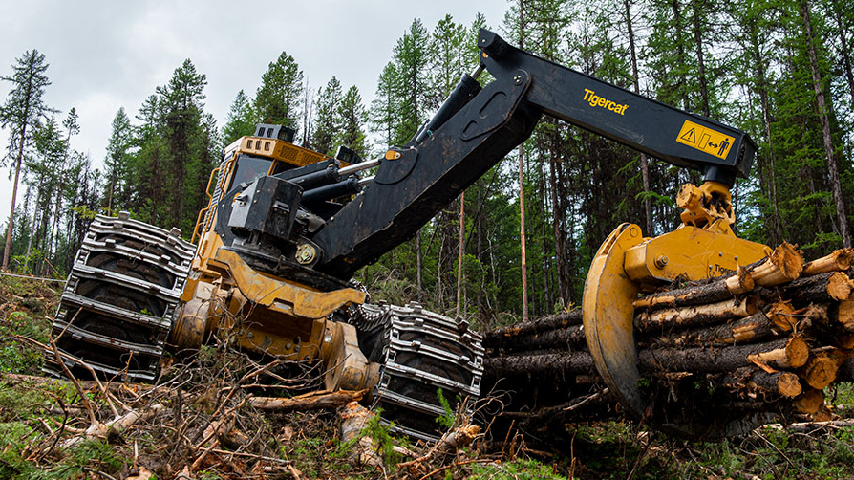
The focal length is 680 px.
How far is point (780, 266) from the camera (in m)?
3.854
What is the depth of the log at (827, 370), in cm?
377.5
